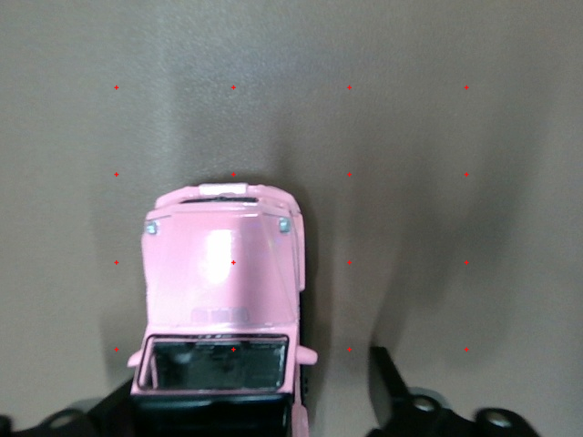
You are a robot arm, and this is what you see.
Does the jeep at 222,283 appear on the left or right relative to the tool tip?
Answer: left
